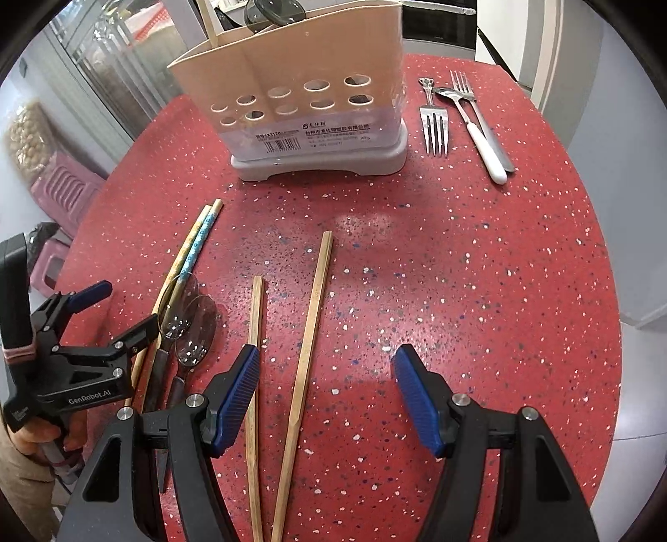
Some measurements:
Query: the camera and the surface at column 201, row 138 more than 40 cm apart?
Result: No.
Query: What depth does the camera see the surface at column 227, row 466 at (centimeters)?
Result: 12.6 cm.
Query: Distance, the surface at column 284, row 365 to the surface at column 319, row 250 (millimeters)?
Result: 77 mm.
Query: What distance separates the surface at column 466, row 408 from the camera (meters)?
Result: 0.068 m.
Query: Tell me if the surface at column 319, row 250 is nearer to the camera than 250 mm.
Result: Yes.
